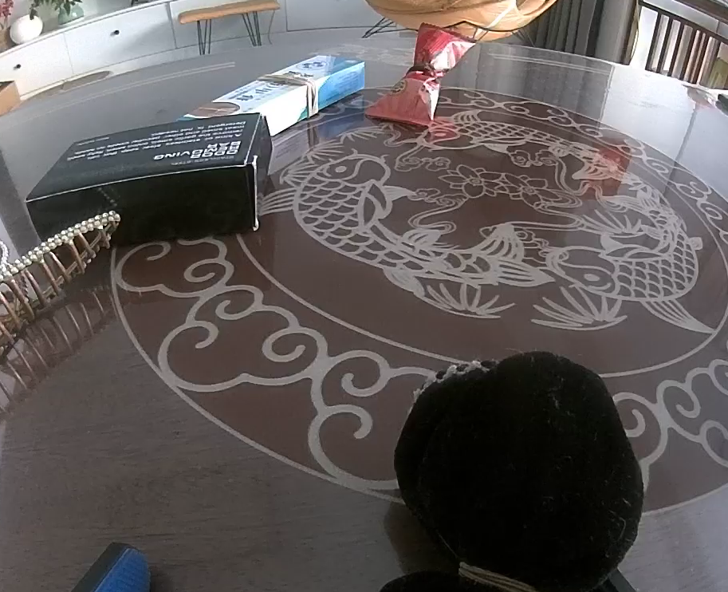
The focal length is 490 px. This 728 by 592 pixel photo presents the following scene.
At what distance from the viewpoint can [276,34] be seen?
7.830 feet

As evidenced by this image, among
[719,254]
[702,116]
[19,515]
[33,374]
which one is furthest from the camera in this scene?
[702,116]

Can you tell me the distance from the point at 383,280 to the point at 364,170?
0.286 ft

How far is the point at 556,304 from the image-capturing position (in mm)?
175

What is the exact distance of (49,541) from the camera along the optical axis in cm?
10.3

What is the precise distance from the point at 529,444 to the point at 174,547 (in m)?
0.089

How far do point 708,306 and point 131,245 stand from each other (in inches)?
10.09

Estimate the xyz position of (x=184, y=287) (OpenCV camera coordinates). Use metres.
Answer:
(-0.067, -0.005, 0.178)

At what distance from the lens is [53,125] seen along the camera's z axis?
349mm

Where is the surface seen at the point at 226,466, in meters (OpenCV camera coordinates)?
(-0.038, 0.045, 0.123)

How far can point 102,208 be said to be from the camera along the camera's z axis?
18.5 centimetres

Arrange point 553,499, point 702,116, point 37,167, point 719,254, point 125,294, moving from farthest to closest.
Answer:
1. point 702,116
2. point 37,167
3. point 719,254
4. point 125,294
5. point 553,499

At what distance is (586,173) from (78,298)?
26.8cm

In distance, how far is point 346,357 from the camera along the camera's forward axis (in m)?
0.153

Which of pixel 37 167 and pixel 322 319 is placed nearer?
pixel 322 319

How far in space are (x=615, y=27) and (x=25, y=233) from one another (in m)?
2.630

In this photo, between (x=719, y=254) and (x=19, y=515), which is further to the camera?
(x=719, y=254)

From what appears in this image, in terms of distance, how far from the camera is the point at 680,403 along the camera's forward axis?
0.469 ft

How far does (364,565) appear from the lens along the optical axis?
0.104m

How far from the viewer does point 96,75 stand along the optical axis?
7.270ft

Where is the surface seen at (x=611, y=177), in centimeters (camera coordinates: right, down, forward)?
(14.5, -7.8, 26.5)

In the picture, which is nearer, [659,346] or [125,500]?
[125,500]
